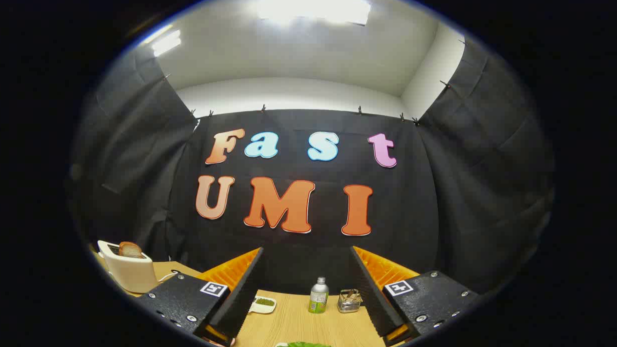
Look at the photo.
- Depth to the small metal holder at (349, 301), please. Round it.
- 38cm
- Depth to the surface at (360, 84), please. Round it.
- 222cm
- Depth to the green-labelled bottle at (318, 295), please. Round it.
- 39cm
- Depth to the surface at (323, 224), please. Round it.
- 81cm
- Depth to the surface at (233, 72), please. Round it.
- 194cm
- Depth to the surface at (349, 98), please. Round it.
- 204cm
